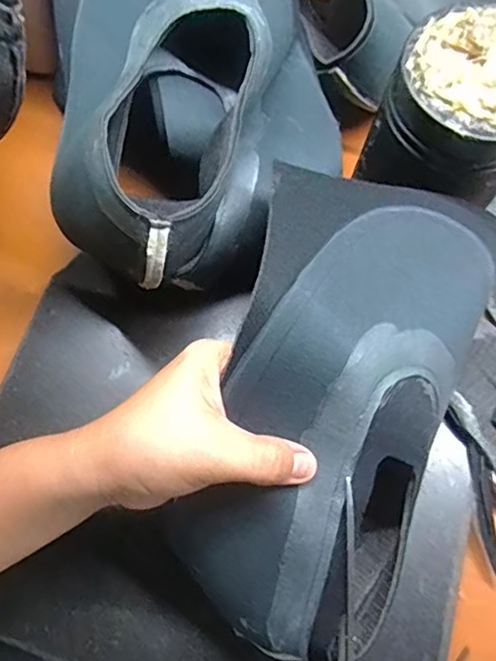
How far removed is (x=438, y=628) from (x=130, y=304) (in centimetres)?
27.8

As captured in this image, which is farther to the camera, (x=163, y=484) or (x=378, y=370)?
(x=378, y=370)

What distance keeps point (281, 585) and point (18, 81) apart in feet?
0.921

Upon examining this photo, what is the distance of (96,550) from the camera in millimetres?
334

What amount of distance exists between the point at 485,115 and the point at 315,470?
210mm

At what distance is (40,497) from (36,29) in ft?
1.217

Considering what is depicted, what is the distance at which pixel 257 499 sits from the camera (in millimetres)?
281

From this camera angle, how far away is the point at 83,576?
0.331 meters

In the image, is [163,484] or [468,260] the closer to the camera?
[163,484]

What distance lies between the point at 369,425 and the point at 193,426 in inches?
3.39

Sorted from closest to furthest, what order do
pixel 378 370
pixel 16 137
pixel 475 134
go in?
1. pixel 378 370
2. pixel 475 134
3. pixel 16 137

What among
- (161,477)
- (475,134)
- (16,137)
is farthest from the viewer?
(16,137)

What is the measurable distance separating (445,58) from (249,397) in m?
0.218

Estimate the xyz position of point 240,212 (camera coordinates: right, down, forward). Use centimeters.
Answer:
(-0.5, -7.2, 35.4)

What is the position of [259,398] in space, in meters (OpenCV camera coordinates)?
(0.005, 0.034, 0.277)

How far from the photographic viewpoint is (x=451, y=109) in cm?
32.2

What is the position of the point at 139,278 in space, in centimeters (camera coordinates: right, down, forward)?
(-6.2, -3.0, 32.1)

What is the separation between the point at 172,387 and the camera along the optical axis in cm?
26.8

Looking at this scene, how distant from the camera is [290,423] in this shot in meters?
0.281

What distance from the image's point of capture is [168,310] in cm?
39.5

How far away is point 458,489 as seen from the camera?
36.6cm

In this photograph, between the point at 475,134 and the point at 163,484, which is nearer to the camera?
the point at 163,484

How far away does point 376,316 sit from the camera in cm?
29.1
